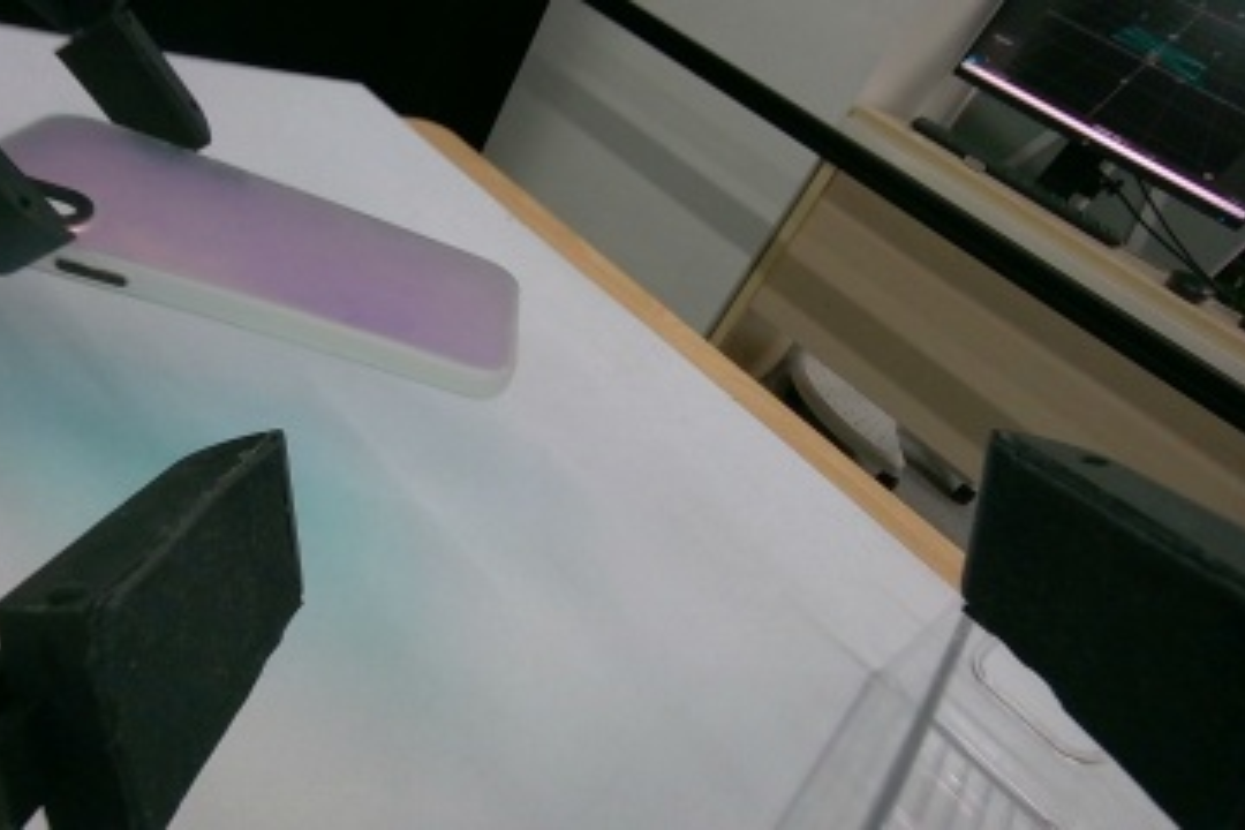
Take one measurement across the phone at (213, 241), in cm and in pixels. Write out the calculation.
Real span ≈ 12.3 cm
Endpoints: (49, 187), (514, 342)
Span in the image = √((514 − 49)² + (342 − 187)²) = 490 px
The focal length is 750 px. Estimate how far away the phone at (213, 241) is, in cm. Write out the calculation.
Distance = focal length × real span ÷ span in the image = 750 × 12.3 ÷ 490 = 18.8 cm
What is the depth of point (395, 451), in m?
0.30
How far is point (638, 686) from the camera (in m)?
0.26
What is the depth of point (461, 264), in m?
0.24
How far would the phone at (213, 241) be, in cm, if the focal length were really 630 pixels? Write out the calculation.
Distance = focal length × real span ÷ span in the image = 630 × 12.3 ÷ 490 = 15.8 cm
